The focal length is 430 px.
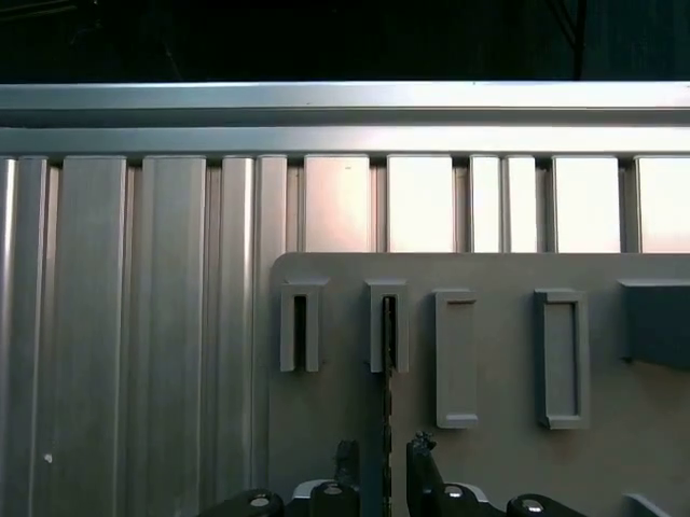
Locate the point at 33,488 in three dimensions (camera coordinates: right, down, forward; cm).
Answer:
(-14.5, 10.5, 19.8)

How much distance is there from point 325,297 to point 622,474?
0.16m

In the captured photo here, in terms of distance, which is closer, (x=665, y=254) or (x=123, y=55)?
(x=665, y=254)

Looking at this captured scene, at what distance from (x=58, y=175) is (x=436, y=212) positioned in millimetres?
184

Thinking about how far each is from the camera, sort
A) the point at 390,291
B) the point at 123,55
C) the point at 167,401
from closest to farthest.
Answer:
the point at 390,291
the point at 167,401
the point at 123,55

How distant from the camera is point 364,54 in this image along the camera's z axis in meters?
1.02

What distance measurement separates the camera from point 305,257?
0.642 feet

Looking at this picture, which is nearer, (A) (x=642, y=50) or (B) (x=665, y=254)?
(B) (x=665, y=254)

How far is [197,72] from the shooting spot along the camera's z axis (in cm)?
102.3

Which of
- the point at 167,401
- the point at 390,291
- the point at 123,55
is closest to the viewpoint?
the point at 390,291

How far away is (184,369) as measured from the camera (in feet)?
0.65

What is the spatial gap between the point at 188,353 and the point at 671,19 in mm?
1380

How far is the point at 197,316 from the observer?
0.657 feet

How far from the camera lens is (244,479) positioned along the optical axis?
7.76 inches

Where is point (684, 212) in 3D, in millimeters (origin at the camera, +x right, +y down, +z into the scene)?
(163, -25, 202)

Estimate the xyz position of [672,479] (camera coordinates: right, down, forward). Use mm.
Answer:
(148, 97, 191)

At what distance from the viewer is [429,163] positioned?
0.665 ft

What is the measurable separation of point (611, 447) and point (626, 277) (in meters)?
0.08

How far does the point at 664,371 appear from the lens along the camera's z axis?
0.19m

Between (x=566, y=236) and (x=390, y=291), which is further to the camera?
(x=566, y=236)

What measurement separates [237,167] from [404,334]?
0.361 feet

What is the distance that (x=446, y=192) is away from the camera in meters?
0.20

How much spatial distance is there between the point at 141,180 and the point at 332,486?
0.538ft
